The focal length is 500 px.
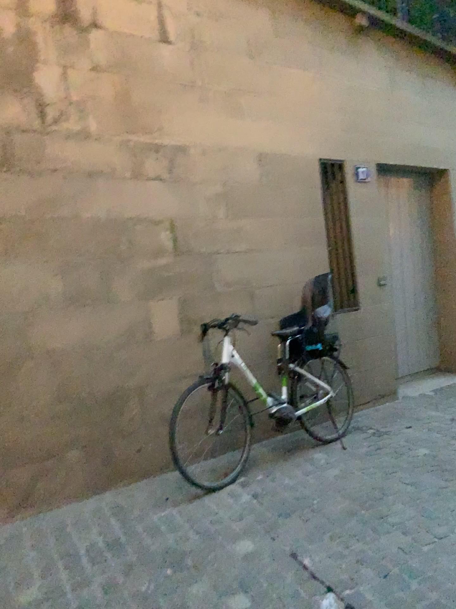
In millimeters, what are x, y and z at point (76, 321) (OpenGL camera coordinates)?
(-969, -150, -3219)

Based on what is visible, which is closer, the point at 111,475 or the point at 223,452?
the point at 111,475

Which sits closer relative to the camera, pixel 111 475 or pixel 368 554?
pixel 368 554

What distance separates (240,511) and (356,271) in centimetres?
275

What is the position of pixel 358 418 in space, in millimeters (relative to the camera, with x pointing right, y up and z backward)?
(1164, -1067, -4434)

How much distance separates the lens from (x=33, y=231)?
10.1 ft

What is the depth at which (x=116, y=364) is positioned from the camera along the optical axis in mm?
3365

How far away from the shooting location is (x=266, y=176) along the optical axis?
4.27 m

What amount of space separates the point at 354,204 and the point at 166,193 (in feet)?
6.84

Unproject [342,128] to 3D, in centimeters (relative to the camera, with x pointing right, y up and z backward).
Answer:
(111, 164, -485)

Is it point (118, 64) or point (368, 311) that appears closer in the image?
point (118, 64)

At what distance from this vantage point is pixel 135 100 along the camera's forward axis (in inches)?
140

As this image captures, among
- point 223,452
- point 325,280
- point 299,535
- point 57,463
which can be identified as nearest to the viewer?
point 299,535

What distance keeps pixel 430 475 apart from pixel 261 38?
371cm

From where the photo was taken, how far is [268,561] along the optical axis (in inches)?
93.9

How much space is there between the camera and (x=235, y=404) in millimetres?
3916

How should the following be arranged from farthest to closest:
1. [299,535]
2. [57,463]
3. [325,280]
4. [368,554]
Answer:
[325,280] > [57,463] > [299,535] > [368,554]

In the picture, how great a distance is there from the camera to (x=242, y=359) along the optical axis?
3.97 metres

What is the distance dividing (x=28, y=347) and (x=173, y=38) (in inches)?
99.1

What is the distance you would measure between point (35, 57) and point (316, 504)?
322cm

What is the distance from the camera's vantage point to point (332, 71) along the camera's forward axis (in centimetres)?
483

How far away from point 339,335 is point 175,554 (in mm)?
2797

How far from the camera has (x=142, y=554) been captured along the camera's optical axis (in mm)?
2504
